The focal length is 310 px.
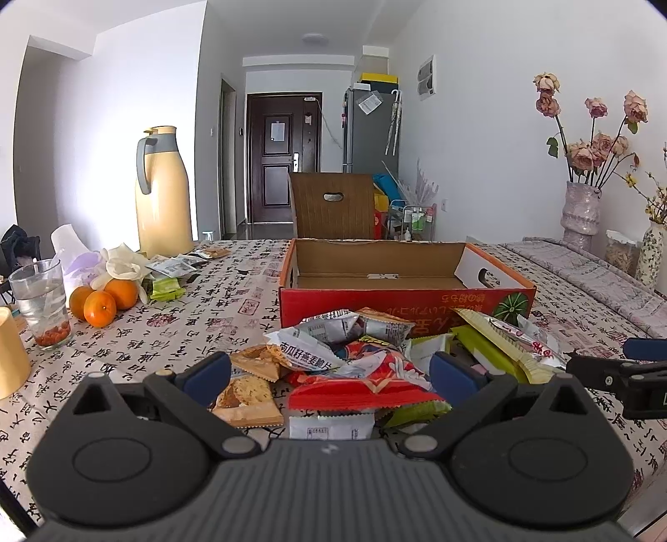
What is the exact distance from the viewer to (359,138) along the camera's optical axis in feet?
9.90

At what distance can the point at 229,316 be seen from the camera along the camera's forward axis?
41.2 cm

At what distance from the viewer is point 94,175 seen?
2393mm

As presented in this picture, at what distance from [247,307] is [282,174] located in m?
4.65

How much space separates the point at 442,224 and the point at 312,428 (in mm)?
2129

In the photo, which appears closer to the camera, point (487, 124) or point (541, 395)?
point (541, 395)

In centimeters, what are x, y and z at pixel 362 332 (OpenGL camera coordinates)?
(3.1, -5.2, -29.5)

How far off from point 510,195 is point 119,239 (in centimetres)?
332.6

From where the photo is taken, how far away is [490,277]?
461 millimetres

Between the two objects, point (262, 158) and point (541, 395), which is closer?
point (541, 395)

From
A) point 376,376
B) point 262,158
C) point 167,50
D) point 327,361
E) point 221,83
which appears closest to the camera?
point 376,376

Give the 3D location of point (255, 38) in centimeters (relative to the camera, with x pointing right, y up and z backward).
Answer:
(-97.6, 310.2, -308.6)

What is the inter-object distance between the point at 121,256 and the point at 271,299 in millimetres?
279

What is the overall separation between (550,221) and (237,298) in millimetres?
1186

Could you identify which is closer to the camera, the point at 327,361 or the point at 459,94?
the point at 327,361

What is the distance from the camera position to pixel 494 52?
1.15 metres

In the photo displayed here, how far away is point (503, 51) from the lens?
3.520 feet

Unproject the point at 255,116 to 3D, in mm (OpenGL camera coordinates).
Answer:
(-1192, 2560, -4381)

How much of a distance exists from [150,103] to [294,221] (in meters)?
2.31

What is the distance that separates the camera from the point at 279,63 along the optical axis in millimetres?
3797

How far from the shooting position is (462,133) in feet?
5.58

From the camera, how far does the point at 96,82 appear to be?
2043 millimetres

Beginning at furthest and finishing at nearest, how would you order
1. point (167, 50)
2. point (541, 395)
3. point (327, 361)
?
point (167, 50) > point (327, 361) > point (541, 395)
